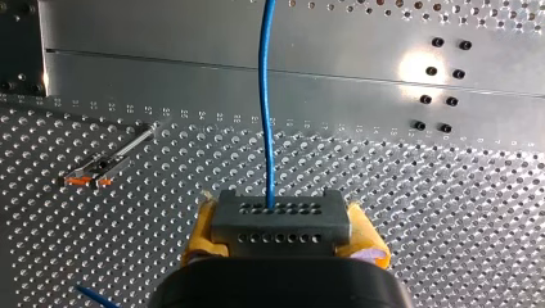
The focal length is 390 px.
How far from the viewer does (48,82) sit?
0.423 meters

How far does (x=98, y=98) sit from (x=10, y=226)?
0.668ft

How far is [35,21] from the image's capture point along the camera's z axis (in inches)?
15.76

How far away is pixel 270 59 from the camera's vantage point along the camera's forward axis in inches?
16.44

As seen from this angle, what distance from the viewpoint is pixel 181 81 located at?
42.5cm

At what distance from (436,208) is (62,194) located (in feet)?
1.481

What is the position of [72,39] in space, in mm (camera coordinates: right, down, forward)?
(-213, -133, 411)

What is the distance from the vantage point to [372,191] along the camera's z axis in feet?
1.536

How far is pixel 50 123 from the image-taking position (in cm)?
43.9

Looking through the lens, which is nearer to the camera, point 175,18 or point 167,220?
point 175,18

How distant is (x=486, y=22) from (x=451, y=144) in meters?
0.134

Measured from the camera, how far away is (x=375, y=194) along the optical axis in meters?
0.467

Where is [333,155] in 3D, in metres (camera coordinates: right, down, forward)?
(0.069, -0.010, 0.452)

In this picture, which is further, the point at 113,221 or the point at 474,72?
the point at 113,221

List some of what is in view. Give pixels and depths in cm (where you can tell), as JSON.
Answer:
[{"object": "grey connector", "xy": [280, 212]}, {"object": "orange-marked clip", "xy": [97, 172], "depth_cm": 31.9}]

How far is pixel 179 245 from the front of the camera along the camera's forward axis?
48.7 centimetres

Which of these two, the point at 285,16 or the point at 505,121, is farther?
the point at 505,121

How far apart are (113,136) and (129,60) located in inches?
3.47
